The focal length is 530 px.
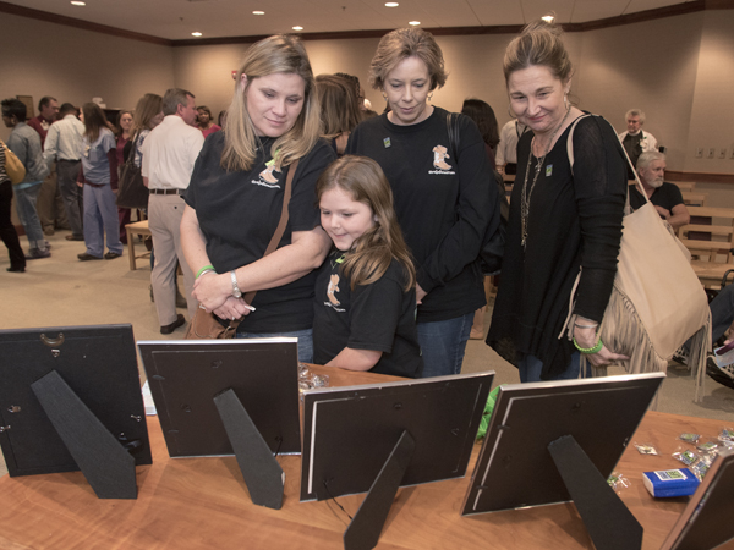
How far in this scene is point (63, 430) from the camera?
1049mm

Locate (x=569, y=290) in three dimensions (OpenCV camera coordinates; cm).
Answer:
(56, 4, 148)

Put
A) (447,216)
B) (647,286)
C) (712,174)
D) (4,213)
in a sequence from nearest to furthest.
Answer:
(647,286) → (447,216) → (4,213) → (712,174)

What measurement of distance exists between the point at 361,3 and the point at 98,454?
736 centimetres

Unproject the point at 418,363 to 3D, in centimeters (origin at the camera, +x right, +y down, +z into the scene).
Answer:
(16, 27, 164)

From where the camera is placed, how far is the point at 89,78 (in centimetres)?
888

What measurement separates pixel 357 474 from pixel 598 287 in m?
0.80

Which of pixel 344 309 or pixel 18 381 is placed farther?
pixel 344 309

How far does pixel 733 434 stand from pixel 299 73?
4.69ft

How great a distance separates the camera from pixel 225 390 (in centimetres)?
107

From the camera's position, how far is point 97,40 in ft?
29.3

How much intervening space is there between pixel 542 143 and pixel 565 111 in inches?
4.4

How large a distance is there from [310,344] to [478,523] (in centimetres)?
80

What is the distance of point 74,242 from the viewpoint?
7.07 meters

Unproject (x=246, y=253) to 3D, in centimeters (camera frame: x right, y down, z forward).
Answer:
(-35, -6, 156)

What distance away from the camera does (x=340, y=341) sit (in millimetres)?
1567

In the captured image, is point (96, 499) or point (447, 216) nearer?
point (96, 499)

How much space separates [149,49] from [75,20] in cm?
178

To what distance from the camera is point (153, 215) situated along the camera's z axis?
3.85 m

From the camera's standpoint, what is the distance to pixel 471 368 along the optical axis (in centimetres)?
344

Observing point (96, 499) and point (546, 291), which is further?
point (546, 291)

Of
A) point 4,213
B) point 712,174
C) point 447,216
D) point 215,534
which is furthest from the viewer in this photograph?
point 712,174

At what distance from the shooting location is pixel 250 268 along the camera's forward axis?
1477mm
